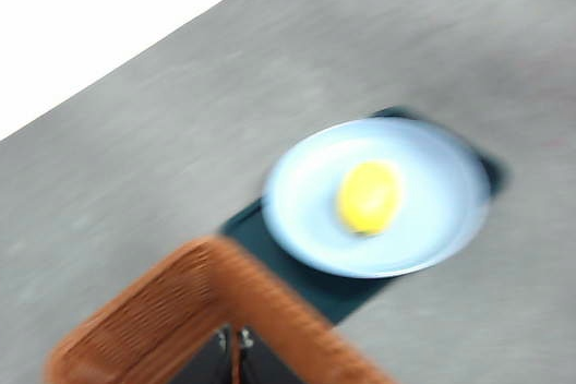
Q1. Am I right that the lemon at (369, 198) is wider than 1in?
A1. yes

